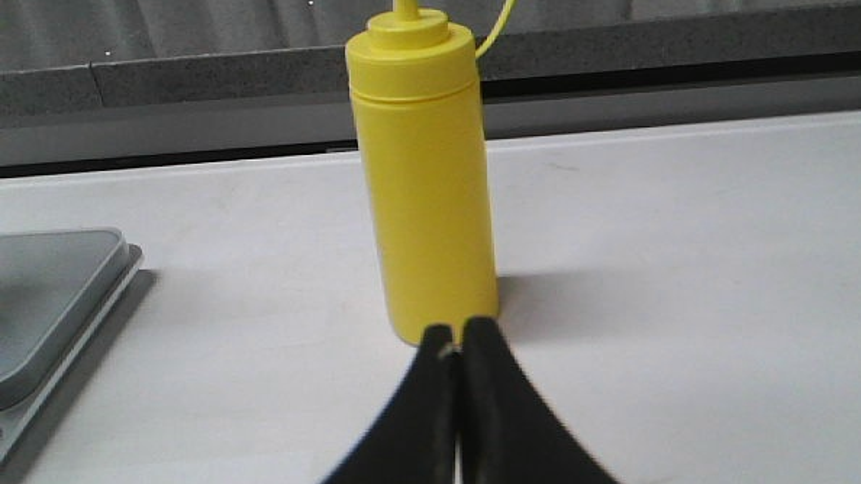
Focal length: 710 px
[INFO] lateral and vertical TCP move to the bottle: left 1.0 inches; up 0.0 inches
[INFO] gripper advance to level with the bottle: 8.6 inches
